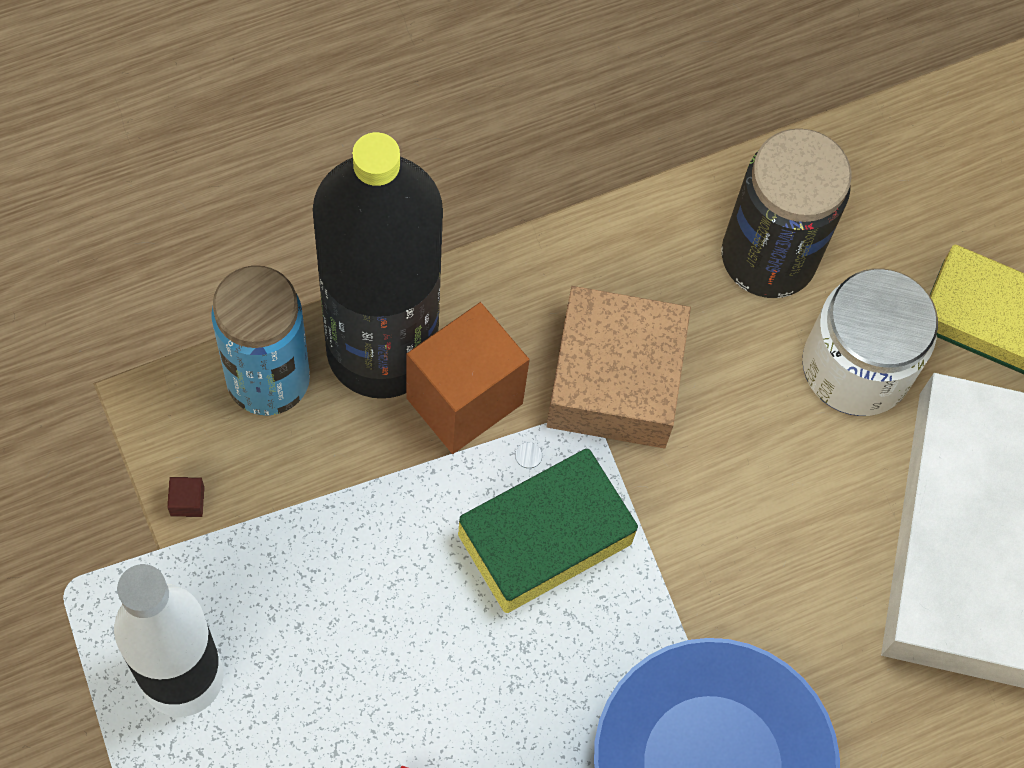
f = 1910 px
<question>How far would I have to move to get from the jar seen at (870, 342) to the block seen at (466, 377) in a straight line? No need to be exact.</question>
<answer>roughly 0.3 metres</answer>
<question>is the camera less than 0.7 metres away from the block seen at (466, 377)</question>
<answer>no</answer>
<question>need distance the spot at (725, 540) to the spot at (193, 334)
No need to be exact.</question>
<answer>roughly 0.9 metres</answer>
